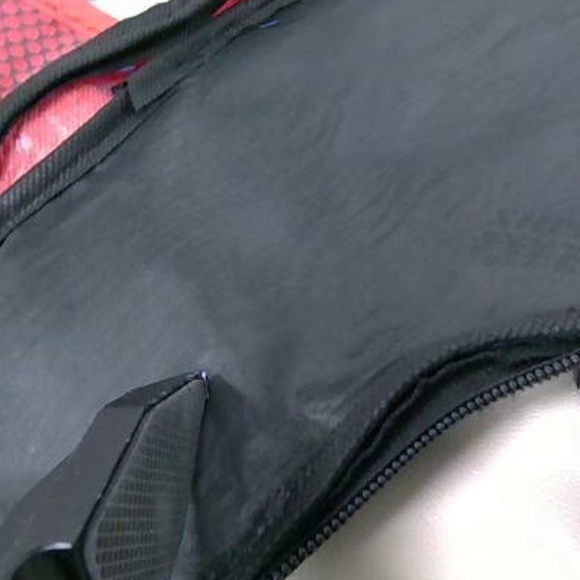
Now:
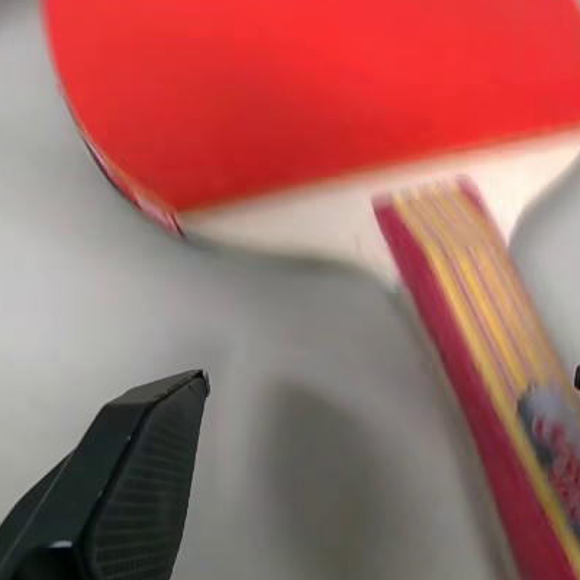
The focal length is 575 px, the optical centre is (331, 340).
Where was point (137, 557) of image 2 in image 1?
on the gripper
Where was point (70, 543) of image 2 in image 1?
on the gripper
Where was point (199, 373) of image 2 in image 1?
on the gripper
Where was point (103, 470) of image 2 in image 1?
on the gripper
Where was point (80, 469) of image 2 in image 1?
on the gripper
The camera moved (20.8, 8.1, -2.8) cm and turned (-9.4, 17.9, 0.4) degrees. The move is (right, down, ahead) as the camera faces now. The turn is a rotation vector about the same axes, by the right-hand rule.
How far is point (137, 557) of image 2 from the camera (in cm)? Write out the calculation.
Match in image 1: it moves with the camera, so can't triangulate
Estimated depth ≈ 6.9 cm
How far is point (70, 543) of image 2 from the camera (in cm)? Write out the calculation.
Match in image 1: it moves with the camera, so can't triangulate
Estimated depth ≈ 5.7 cm
